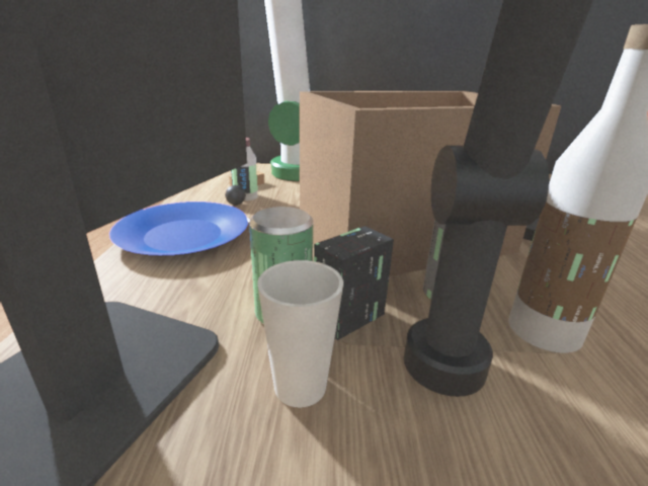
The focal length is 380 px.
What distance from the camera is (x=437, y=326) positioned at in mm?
339

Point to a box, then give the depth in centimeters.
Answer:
(358, 274), 38.9 centimeters

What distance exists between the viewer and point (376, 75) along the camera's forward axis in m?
1.015

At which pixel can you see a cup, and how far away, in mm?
(300, 327), 282 mm

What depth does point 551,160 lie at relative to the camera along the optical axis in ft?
3.617

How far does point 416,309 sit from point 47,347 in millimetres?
363

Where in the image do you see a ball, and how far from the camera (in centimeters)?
(235, 194), 72.7 centimeters

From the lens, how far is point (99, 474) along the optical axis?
0.883 feet

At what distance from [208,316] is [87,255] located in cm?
17.5

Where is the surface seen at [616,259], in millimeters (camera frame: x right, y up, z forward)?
(272, -16, 357)

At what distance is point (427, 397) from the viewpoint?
13.60 inches

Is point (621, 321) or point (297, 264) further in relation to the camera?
point (621, 321)

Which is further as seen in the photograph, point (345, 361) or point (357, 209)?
point (357, 209)

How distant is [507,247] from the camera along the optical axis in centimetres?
59.2

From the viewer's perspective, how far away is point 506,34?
222 millimetres

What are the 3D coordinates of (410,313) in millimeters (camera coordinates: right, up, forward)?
(103, -84, 456)

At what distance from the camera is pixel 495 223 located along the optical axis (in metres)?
0.285

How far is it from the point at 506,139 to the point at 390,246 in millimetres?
181

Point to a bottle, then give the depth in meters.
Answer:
(588, 213), 0.339 meters

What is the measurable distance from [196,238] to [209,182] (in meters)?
0.301

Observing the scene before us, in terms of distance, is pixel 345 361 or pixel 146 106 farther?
pixel 345 361
